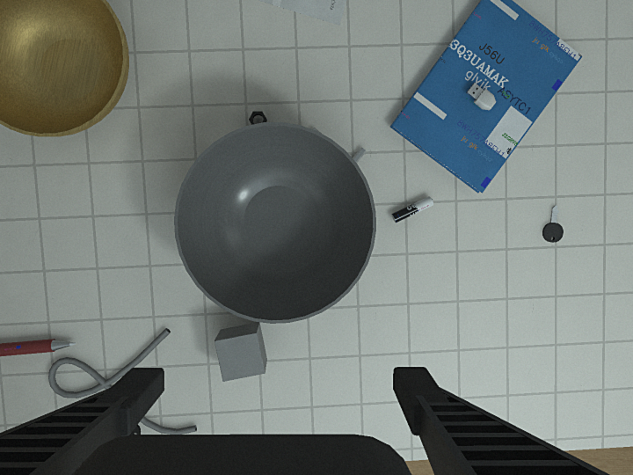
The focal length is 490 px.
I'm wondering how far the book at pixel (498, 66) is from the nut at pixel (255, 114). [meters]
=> Just about 0.253 m.
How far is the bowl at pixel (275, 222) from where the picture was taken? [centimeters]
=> It's roughly 51.0 cm from the lens.
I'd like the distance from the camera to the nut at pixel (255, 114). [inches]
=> It's roughly 19.6 in from the lens.
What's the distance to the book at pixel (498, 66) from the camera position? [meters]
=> 0.499 m or so.
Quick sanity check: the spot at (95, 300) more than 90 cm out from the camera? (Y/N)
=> N.
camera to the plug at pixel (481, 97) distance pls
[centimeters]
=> Its depth is about 49.1 cm.
